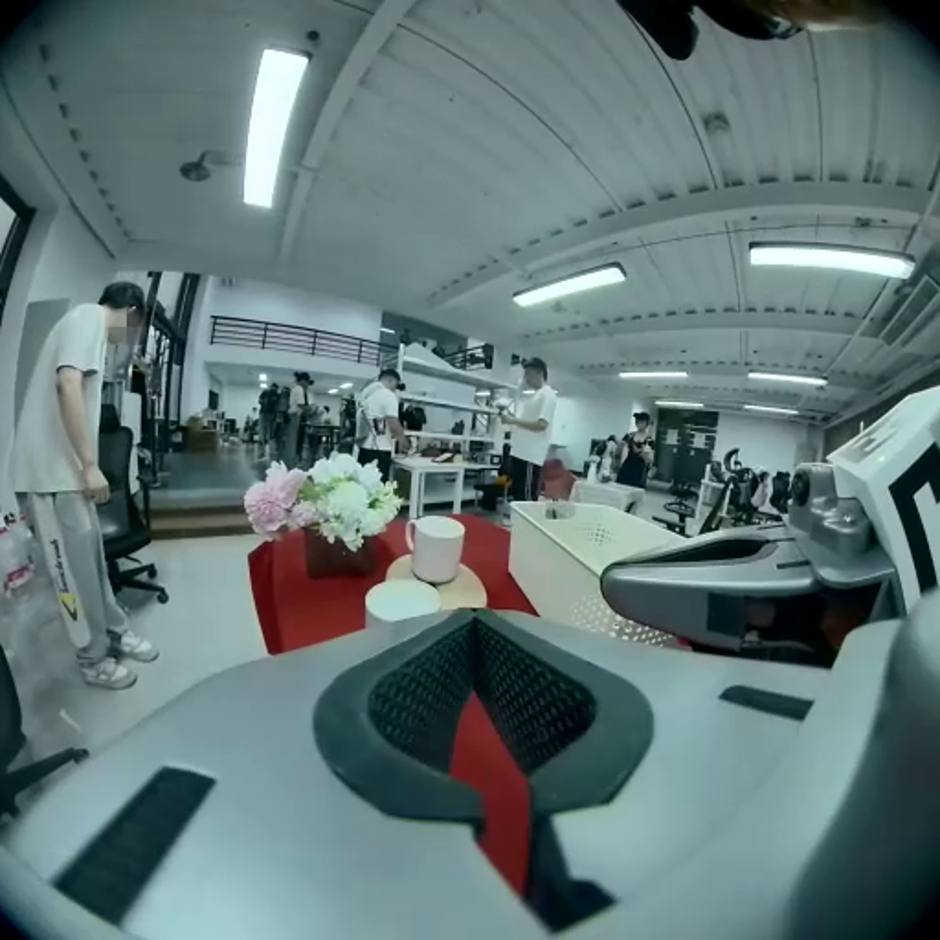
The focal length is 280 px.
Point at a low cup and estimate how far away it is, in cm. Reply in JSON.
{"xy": [401, 601], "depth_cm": 27.4}
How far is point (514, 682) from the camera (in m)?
0.07
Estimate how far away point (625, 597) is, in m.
0.12
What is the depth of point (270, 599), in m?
0.55
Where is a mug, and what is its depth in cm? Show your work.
Location: (436, 546)
Opposite edges: (410, 550), (461, 550)
Apparent size = 461 − 410 = 51 px
Physical size ≈ 8.5 cm
Depth = focal length × physical size / apparent size = 280 × 8.5 / 51 = 46.7 cm
